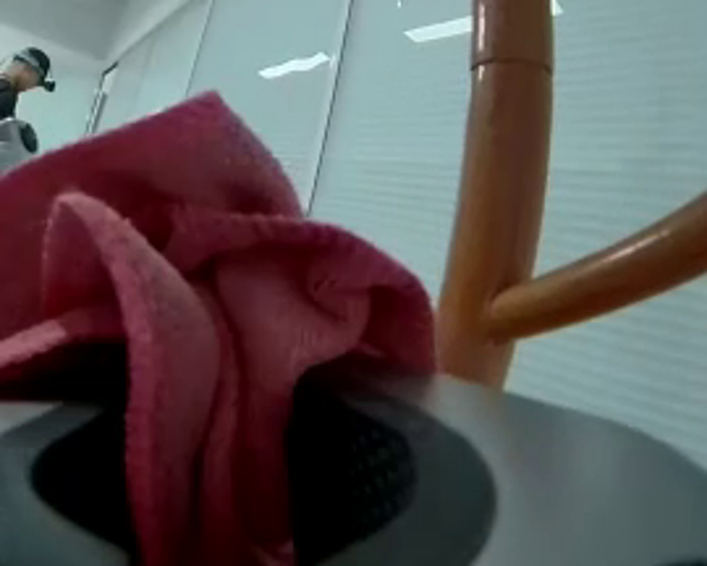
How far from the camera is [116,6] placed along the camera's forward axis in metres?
2.484

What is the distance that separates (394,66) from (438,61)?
0.390ft

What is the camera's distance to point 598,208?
0.595 m

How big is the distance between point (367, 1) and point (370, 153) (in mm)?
425

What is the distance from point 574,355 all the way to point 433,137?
0.461m

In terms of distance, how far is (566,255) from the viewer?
2.066ft

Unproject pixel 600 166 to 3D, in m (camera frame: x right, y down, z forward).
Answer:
(0.390, -0.152, 0.588)

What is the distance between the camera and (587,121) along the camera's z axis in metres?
0.595

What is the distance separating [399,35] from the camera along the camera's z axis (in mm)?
818

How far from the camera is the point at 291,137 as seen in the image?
105.9 cm

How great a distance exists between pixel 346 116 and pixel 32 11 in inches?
134.94

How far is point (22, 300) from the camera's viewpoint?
0.247 feet

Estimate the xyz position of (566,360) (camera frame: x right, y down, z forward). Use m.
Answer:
(0.320, 0.126, 0.623)

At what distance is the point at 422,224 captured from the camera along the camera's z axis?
809 mm

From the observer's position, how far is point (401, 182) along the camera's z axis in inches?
32.98

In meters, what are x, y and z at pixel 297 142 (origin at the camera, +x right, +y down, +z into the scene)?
(-0.145, -0.380, 1.043)
